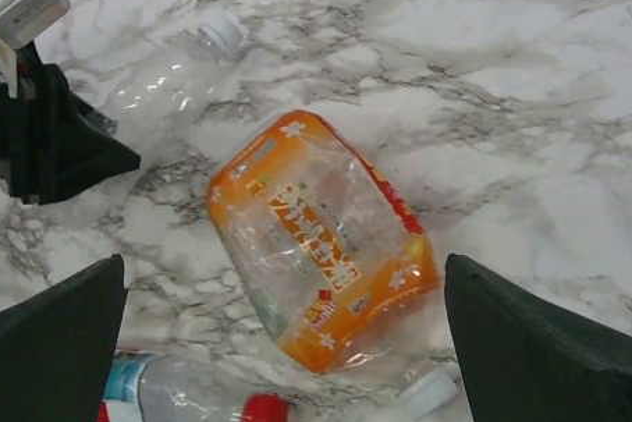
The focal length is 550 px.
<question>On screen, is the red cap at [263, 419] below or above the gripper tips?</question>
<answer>below</answer>
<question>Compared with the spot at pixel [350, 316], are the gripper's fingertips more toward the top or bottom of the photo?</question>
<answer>top</answer>
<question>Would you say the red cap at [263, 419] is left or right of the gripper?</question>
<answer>left</answer>
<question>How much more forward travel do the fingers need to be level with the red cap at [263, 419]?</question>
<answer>3.0 cm</answer>
